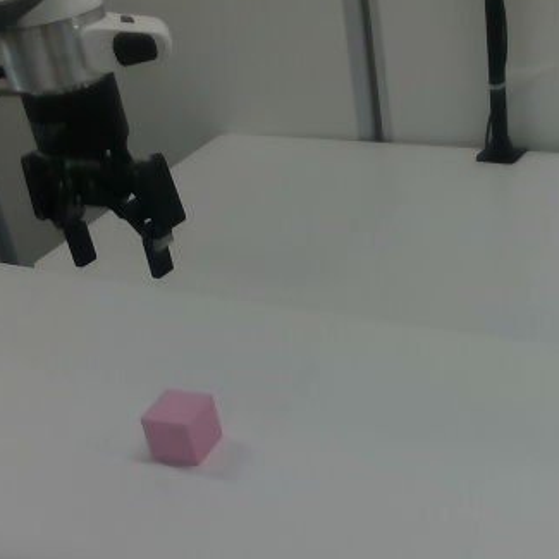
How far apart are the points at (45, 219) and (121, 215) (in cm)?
10.1
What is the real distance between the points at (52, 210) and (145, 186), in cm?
13.0
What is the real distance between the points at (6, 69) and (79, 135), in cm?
7.2
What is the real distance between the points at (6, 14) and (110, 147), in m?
0.143
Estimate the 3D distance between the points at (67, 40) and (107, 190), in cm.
12.3
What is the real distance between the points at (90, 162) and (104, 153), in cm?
1.8
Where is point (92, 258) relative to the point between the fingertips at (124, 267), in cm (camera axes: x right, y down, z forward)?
-3.5, -1.0, 2.4
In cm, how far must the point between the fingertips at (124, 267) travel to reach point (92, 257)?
4.4
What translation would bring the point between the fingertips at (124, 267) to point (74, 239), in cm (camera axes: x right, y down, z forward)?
-4.5, -2.5, 0.4
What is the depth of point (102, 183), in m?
0.849
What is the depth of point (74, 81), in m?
0.792
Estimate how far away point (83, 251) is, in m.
0.929
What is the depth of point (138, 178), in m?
0.828
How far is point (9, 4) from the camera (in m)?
0.706
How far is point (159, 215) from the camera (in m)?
0.838
